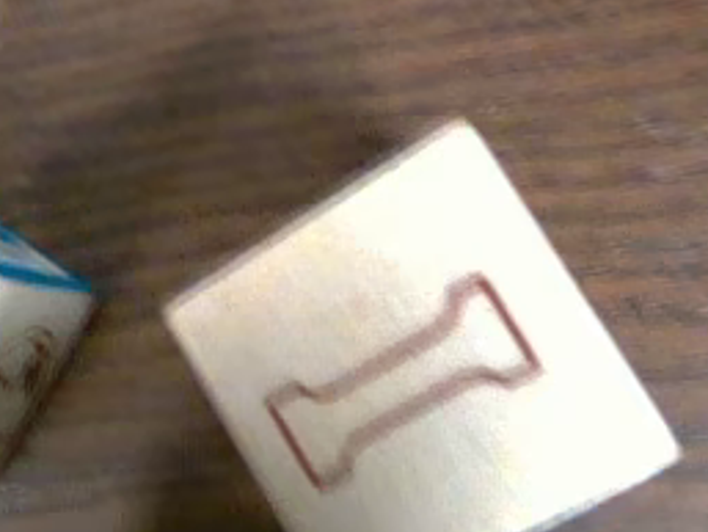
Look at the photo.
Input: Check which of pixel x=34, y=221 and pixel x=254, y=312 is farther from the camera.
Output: pixel x=34, y=221
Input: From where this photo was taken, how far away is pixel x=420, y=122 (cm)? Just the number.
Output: 10.7
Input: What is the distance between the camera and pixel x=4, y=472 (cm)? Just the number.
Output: 10.6
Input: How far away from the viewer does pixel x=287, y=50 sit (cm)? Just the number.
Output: 10.9
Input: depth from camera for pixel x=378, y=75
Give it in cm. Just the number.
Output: 10.8
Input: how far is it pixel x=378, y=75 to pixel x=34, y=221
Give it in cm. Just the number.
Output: 4.5
